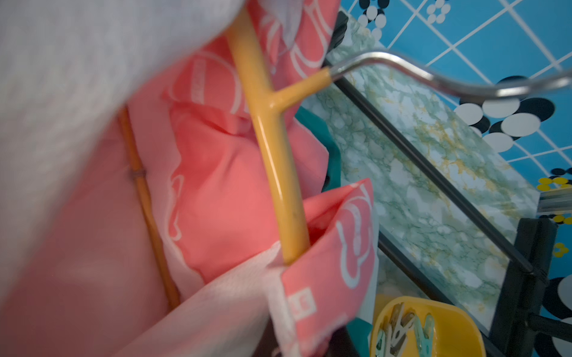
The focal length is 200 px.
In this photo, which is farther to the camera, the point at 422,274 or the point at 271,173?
the point at 422,274

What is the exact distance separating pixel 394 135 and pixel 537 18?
0.253m

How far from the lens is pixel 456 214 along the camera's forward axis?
38.5 cm

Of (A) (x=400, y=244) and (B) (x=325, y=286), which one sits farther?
(A) (x=400, y=244)

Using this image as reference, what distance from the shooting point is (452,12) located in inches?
13.32

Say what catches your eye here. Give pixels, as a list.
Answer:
- yellow hanger (273, 138)

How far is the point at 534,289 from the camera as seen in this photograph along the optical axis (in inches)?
13.00

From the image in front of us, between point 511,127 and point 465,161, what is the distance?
0.103 meters

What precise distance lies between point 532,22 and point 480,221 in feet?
1.040

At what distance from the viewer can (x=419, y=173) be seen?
389mm

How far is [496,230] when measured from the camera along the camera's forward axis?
358 mm

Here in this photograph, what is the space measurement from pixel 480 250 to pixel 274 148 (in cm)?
51.2

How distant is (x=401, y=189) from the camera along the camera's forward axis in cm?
37.2

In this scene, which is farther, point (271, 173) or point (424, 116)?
point (424, 116)

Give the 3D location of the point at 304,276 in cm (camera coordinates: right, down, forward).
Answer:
(0.6, 2.8, 6.2)

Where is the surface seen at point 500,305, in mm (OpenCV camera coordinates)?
(385, 215, 341)

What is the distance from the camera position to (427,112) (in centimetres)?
43.9

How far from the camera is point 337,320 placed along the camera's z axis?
6.2 cm
